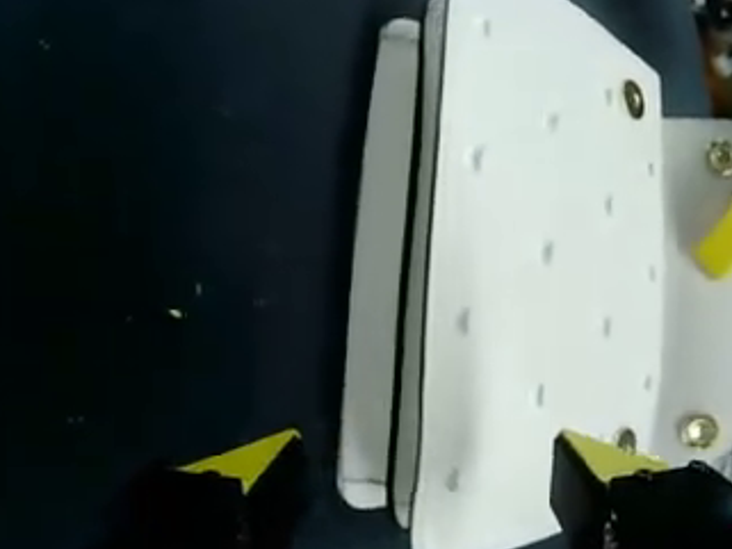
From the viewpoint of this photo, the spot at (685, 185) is 8.2 inches away.
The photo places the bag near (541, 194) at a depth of 5.7 inches.
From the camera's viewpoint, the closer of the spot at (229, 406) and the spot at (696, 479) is the spot at (696, 479).
